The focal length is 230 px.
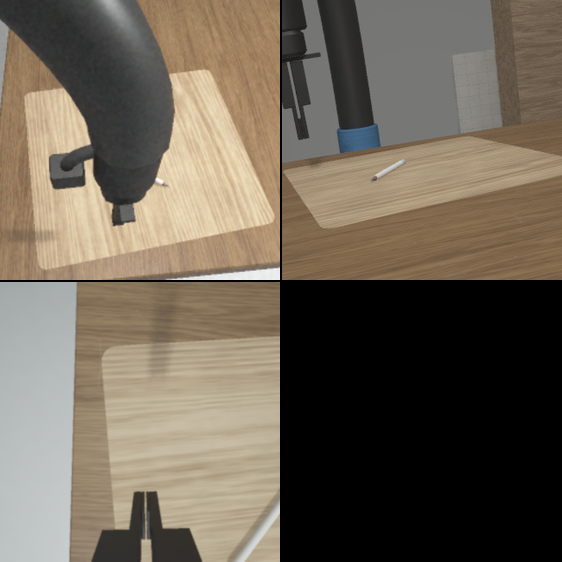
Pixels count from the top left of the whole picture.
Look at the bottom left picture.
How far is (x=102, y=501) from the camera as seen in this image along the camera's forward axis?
0.670 feet

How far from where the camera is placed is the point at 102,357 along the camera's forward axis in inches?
7.98

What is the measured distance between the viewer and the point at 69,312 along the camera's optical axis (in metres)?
0.989

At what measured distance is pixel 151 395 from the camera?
20.4 cm

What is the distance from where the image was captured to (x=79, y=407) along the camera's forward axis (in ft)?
0.666

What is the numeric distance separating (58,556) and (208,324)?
1.103 metres

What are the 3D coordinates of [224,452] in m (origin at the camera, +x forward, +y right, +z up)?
(0.206, 0.076, -0.027)

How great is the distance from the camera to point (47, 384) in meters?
0.990

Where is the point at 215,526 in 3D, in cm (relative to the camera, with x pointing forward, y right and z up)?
(20.6, 6.8, -9.4)

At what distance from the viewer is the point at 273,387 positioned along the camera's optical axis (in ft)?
0.677

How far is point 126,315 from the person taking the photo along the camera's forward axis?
203mm

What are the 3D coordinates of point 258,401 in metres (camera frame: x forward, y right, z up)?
(0.206, 0.107, 0.018)

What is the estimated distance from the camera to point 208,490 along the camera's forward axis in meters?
0.206

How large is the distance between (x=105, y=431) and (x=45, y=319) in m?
0.967
